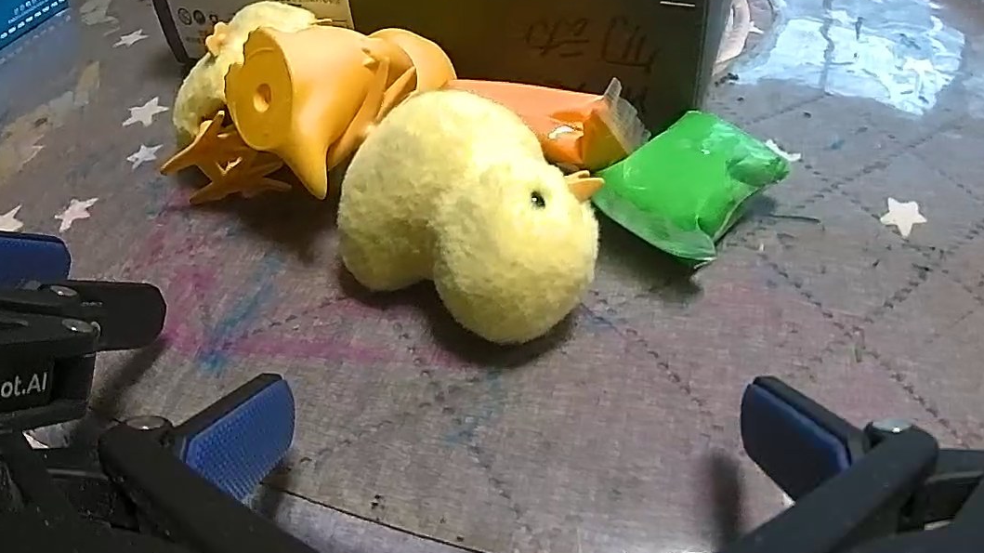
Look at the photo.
In order to be centred horizontally, the green packet at 679,193 would have to be shifted to the left.
Horizontal move in the image needed to bring the chick at 452,193 to the green packet at 679,193: right.
